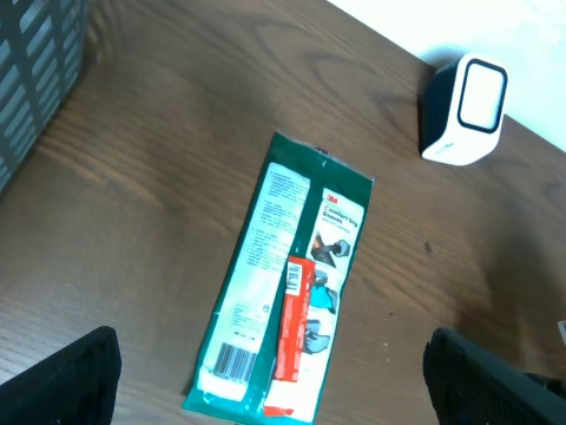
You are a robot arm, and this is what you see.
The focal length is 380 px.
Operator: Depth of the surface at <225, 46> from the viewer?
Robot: 0.440 metres.
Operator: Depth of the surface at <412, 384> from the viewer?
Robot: 0.453 metres.
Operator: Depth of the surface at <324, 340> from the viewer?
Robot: 0.406 metres.
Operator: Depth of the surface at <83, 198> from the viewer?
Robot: 0.350 metres.
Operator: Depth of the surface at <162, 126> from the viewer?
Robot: 0.393 metres.
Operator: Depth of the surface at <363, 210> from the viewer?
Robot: 0.464 metres.
